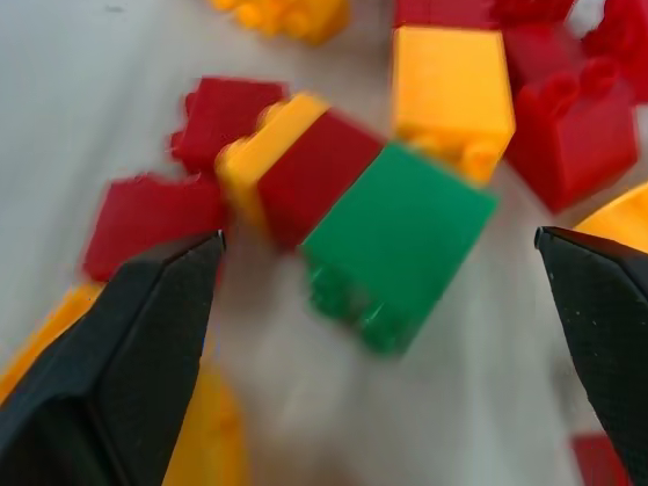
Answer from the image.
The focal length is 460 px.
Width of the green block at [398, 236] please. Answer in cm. 3 centimeters
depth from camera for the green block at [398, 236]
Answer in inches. 4 inches
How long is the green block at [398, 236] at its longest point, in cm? 5 centimeters
